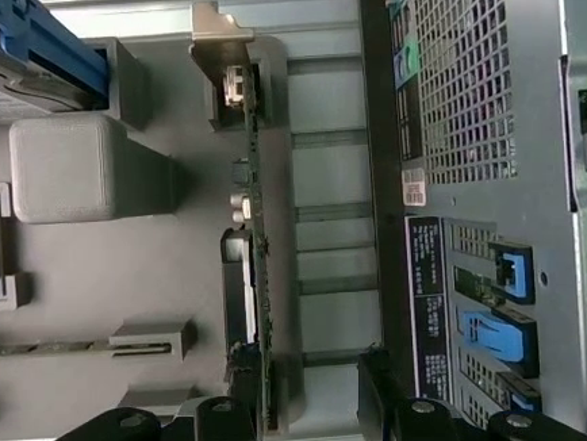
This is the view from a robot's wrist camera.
The range from the camera to pixel (x=333, y=198) is 11.4 inches.
The range from the camera to pixel (x=43, y=18) is 6.7 inches.
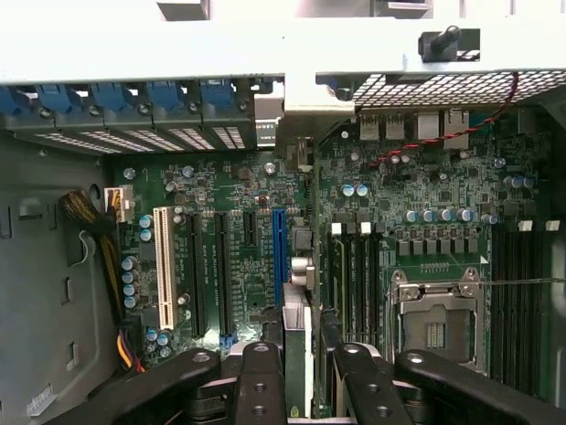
The range from the camera to pixel (x=465, y=35) is 4.4 inches.
The range from the camera to pixel (x=543, y=79) is 7.1 inches.
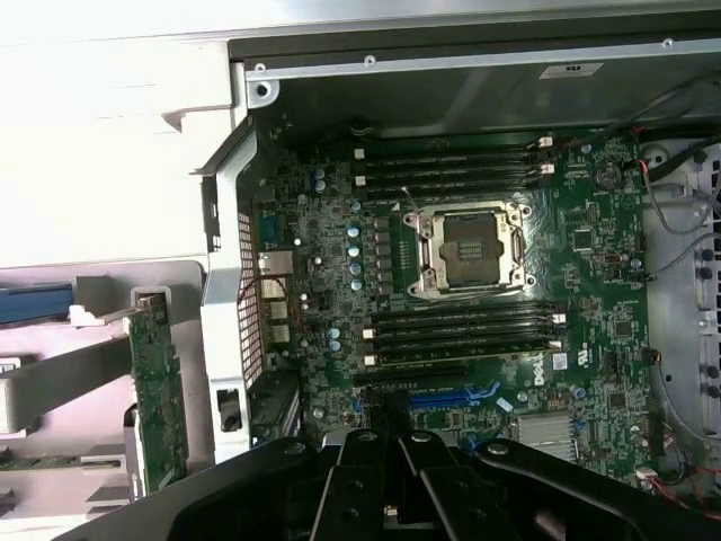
The range from the camera to pixel (x=100, y=192) is 14.5 inches.
The range from the camera to pixel (x=55, y=200) is 14.5 inches.
